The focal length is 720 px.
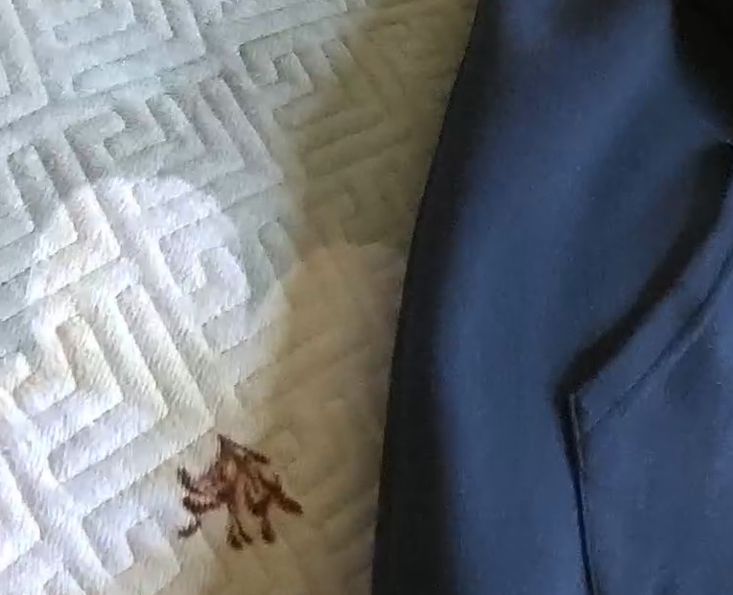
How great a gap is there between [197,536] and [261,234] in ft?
0.223

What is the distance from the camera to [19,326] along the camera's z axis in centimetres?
13.3

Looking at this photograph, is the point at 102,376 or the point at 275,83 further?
the point at 275,83

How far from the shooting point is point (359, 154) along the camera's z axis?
17.7 centimetres

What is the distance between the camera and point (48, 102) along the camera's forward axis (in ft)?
0.468

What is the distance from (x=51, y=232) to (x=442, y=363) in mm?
89

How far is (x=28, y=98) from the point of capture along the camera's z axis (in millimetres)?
141

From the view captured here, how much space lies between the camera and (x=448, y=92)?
0.196 m

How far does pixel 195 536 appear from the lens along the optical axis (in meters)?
0.141

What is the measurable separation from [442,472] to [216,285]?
2.49 inches

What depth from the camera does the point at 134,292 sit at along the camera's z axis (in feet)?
0.475

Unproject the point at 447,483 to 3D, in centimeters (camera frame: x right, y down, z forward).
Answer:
(1.7, 3.9, 14.6)

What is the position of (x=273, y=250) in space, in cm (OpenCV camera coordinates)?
(-2.1, -1.1, 16.2)

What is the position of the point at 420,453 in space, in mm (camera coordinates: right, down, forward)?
(11, 33, 149)

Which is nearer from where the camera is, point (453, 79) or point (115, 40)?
point (115, 40)

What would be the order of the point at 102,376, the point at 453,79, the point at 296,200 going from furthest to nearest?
the point at 453,79 > the point at 296,200 > the point at 102,376

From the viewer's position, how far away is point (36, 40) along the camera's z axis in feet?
0.475

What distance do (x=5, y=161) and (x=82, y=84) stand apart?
0.024m

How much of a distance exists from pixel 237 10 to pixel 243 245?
0.205ft

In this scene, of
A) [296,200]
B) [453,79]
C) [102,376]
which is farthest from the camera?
[453,79]

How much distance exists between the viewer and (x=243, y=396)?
152 mm

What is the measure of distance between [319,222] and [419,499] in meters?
0.068
